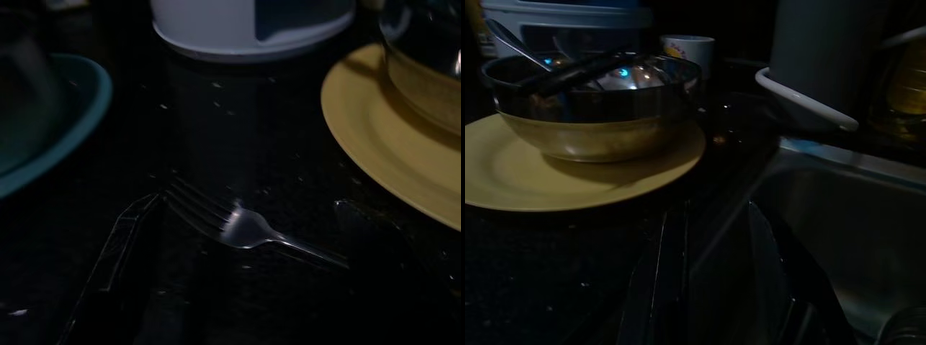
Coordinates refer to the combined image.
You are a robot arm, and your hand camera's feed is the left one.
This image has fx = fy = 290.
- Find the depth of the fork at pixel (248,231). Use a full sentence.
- The distance from the camera to the fork at pixel (248,231) is 15.1 centimeters.
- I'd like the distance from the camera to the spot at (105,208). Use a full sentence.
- From the viewpoint of this photo, the spot at (105,208) is 16.9 centimeters away.
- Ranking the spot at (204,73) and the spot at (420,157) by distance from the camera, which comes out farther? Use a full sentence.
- Given the spot at (204,73) and the spot at (420,157), the farther one from the lens is the spot at (204,73).
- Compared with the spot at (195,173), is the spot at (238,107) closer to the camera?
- no
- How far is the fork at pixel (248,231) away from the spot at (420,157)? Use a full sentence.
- The actual distance between the fork at pixel (248,231) and the spot at (420,157) is close to 11.1 centimeters.
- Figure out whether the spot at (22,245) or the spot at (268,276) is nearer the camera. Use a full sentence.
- Of the two, the spot at (268,276) and the spot at (22,245), the one nearest the camera is the spot at (268,276).
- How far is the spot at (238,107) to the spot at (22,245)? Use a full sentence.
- As the crow flies, the spot at (238,107) to the spot at (22,245) is 16.5 centimeters.
